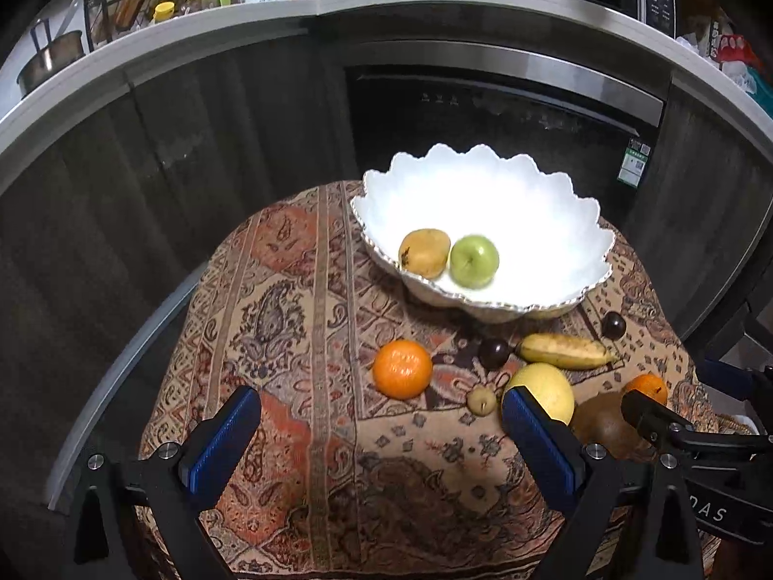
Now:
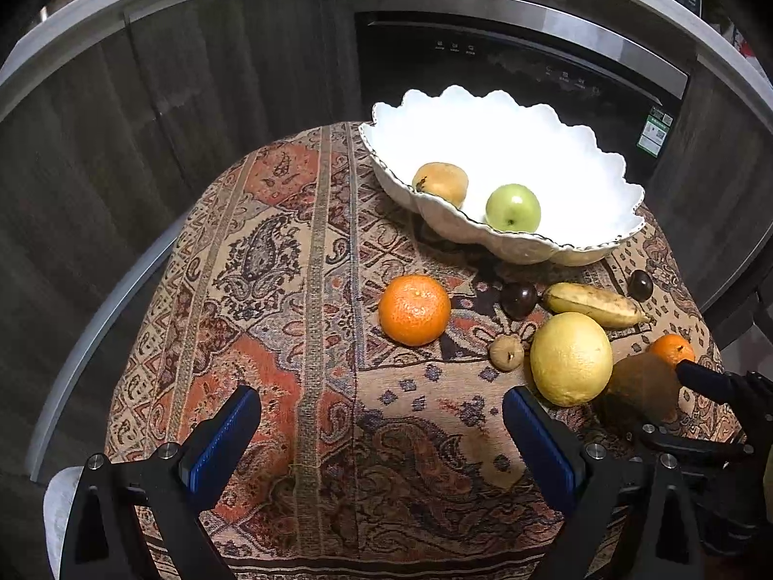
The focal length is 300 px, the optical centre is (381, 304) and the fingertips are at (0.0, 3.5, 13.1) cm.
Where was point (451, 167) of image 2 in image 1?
[434, 232]
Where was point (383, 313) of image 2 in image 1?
[376, 374]
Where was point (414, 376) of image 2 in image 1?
[404, 423]
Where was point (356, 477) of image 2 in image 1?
[358, 505]
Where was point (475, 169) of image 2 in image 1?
[458, 229]
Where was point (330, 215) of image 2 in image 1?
[330, 281]
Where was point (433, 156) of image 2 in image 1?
[418, 223]
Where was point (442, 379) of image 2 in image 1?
[427, 425]
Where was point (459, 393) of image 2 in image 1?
[442, 436]
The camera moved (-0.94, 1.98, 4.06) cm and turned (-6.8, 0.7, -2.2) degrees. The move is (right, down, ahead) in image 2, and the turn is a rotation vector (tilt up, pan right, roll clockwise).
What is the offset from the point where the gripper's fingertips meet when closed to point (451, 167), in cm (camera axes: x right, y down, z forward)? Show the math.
Same point in image 1: (434, 232)
Lens distortion: too large to triangulate
Estimated depth ≈ 24.6 cm
Right of the camera ≈ 6.4 cm
Down from the camera ≈ -12.4 cm
From the fingertips = (right, down, depth) - fingertips = (6.4, -12.4, 24.6) - (0.0, 3.5, 13.1) = (6.4, -15.9, 11.5) cm
Between the fingers? no
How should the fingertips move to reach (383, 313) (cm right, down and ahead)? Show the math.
Same point in image 1: (376, 374)
Lens distortion: small
Corrected for the turn = (376, 374) rotated by (6.8, -0.7, 2.2) degrees = (371, 337)
Shift in y = 337 - 313 = 24 px
Pixels from centre = 337 - 304 = 33 px
Depth = (focal length * move down - pixels from centre * move ahead) / shift = (300 * 1.98 - 33 * 4.06) / 24 = (594 - 133.98) / 24 = 460.02 / 24 = 19.2 cm
Right of the camera = (x - centre x) * depth / focal length = (383 - 381) * 19.2 / 300 = 0.1 cm
Down from the camera = (y - centre y) * depth / focal length = (313 - 304) * 19.2 / 300 = 0.6 cm
From the fingertips = (right, down, depth) - fingertips = (0.1, 0.6, 19.2) - (0.0, 3.5, 13.1) = (0.1, -2.9, 6.1) cm
Between the fingers? no
